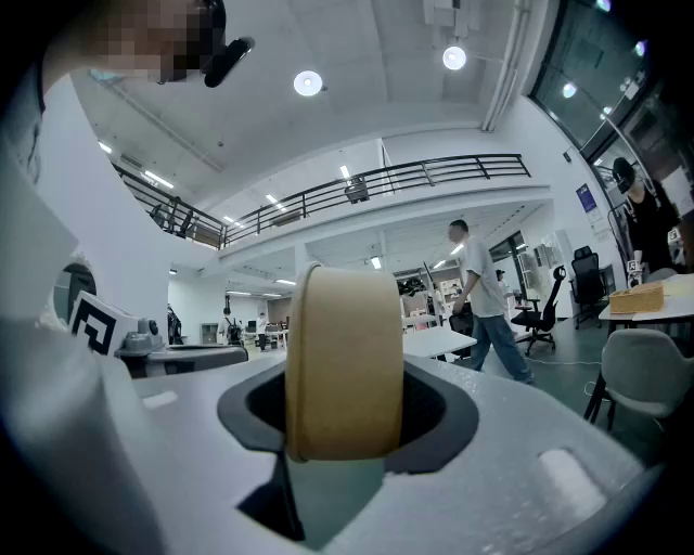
[request] Quick one: depth of the spot at pixel (x=345, y=236)?
[reply] 284 centimetres.
[request] Depth reading at the spot at pixel (x=286, y=186)?
[reply] 555 centimetres.
[request] What distance is the spot at pixel (x=298, y=150) from the camera at?
[reply] 335 centimetres.
